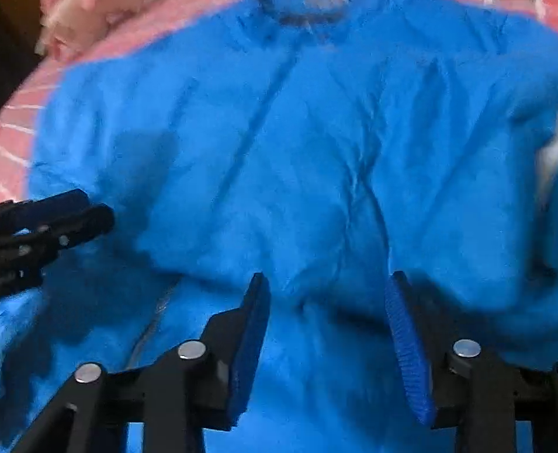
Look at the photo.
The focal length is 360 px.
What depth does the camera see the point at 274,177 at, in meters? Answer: Looks like 0.167m.
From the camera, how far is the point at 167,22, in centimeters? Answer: That's 44.2cm.
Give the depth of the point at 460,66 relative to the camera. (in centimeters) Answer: Close to 13.6cm.
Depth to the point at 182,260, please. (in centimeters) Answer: It's roughly 18.6cm from the lens.
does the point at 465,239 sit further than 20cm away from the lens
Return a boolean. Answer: false
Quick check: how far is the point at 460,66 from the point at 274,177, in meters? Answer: Close to 0.102m.
